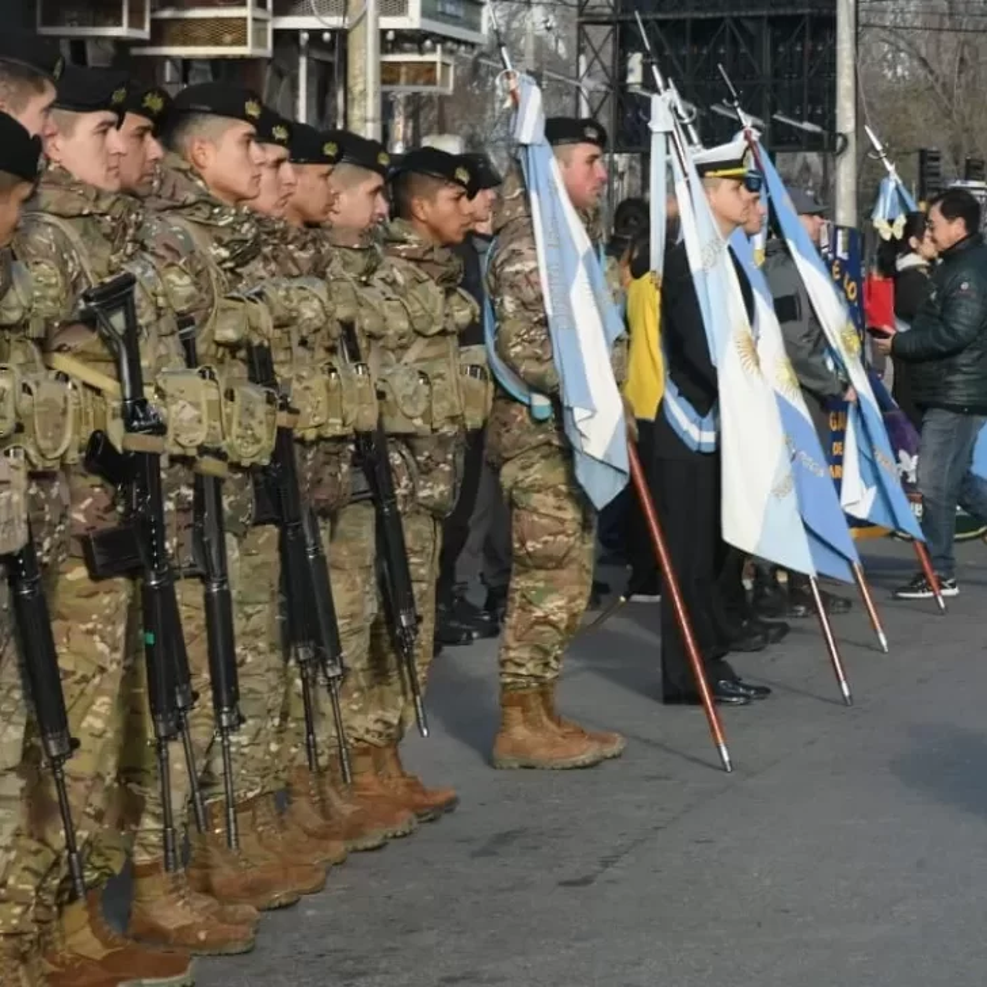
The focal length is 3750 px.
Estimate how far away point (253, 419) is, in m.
9.07
